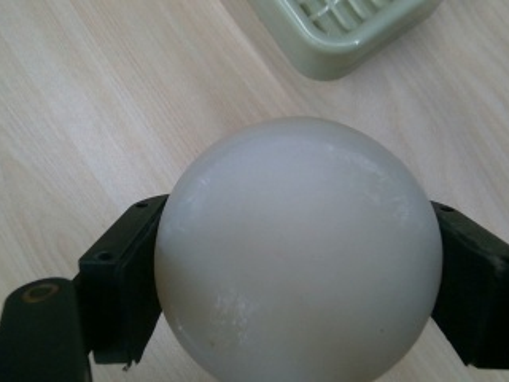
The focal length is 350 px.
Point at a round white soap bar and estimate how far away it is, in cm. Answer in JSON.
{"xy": [299, 242], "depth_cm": 7.2}
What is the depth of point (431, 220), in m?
0.077
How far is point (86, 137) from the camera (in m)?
0.180
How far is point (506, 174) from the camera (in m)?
0.170
